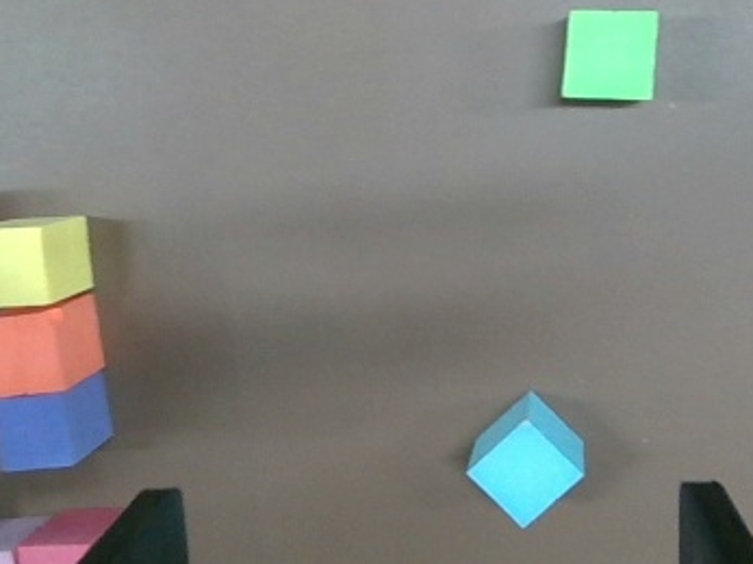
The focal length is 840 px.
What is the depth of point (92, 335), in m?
0.664
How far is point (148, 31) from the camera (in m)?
0.645
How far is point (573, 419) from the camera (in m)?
0.650
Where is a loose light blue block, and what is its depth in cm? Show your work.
Pixel: (528, 458)
Edge pixels: (489, 498), (565, 423)
Apparent size = sqrt((565 - 489)**2 + (498 - 423)**2) = 107 px
Actual size ~ 7.7 cm
Depth = focal length * actual size / apparent size = 840 * 7.7 / 107 = 60.4 cm
